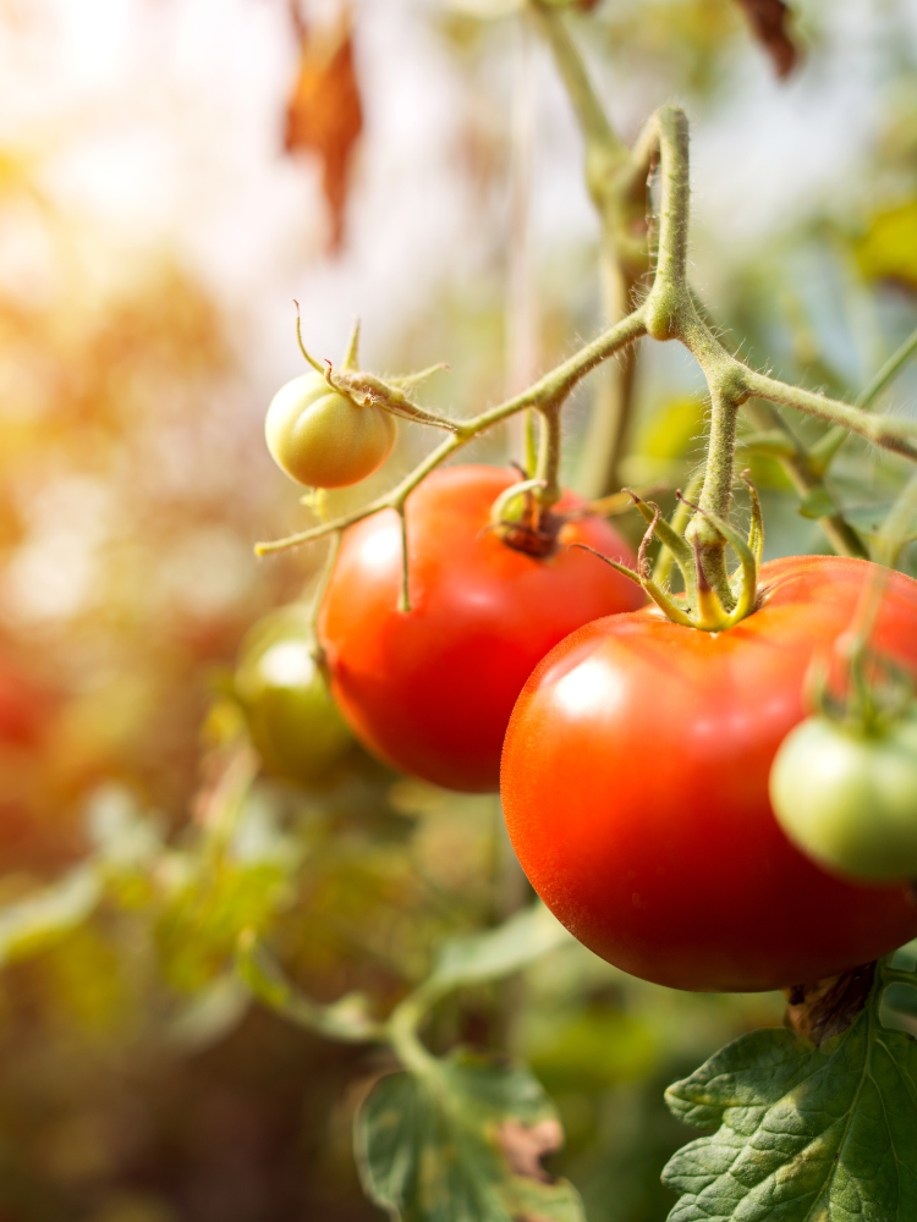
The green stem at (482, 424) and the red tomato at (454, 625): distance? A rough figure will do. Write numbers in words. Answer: Five centimetres
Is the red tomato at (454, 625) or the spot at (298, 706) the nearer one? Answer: The red tomato at (454, 625)
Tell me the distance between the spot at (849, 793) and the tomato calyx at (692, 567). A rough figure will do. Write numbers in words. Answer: Seven centimetres
